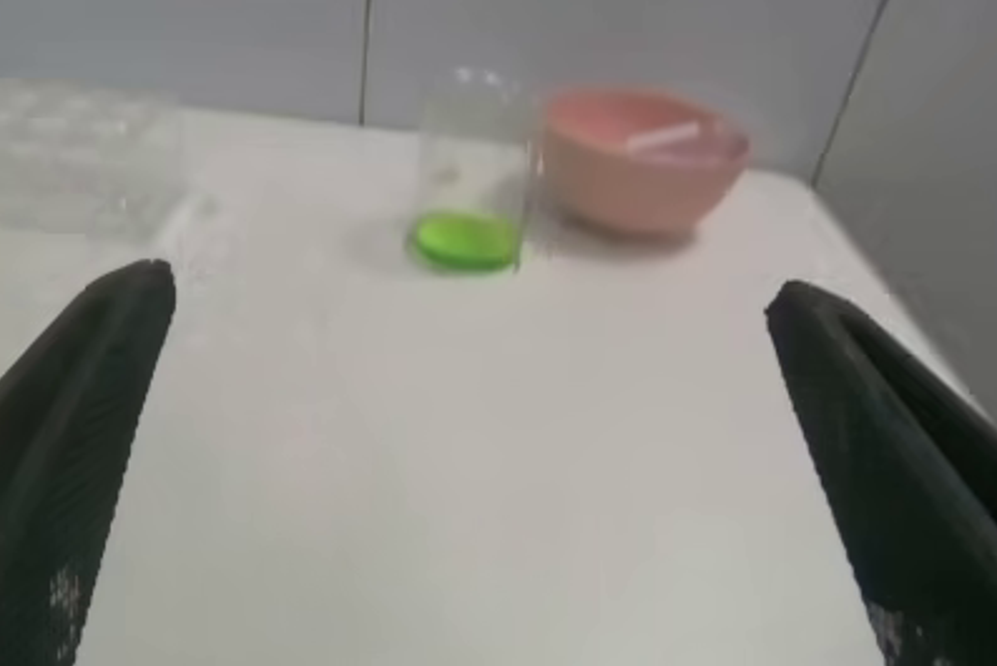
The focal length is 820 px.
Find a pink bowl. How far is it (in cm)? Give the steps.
Pixel: (644, 194)
Edge pixels: (544, 155), (742, 169)
Size in the image = √((742 − 544)² + (169 − 155)²) = 198 px
True size ≈ 12.6 cm
Distance = focal length × true size ÷ size in the image = 820 × 12.6 ÷ 198 = 52.2 cm
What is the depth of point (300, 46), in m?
0.692
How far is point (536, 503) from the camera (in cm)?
35.3
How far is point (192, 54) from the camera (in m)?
0.706
